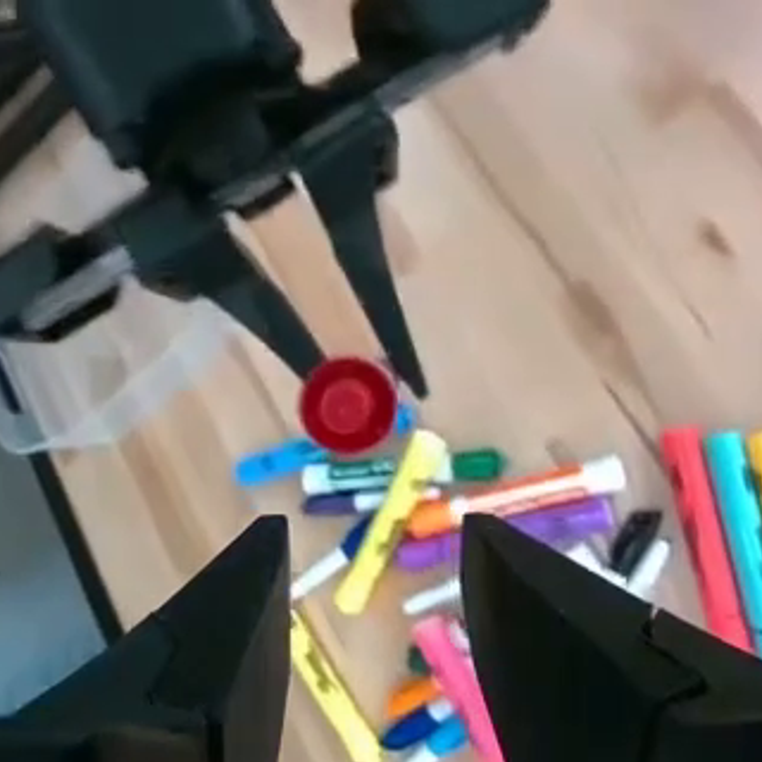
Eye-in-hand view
To make the light blue marker at 746,534 as far from the camera as the red cap at 351,389, which way would the light blue marker at 746,534 need to move, toward the camera or away from the camera?
A: away from the camera
B: toward the camera
=> B
If tape were laid horizontally from the left edge of the picture, which would it reach using less tape, the red cap at 351,389 or the light blue marker at 746,534?
A: the light blue marker
B: the red cap
=> B
After turning the printed photo 360 degrees, which side of the red marker at 684,439 is the red cap at 351,389 on, left or right?
A: right
B: left
=> B
Scanning the photo from top to bottom, which of the red cap at 351,389 or the light blue marker at 746,534 would you reach last?
A: the red cap
B: the light blue marker
=> B
Pushed sideways the long way to the frame's border, which border does the red marker at 684,439 hit, left or right?
A: right
B: left
=> B
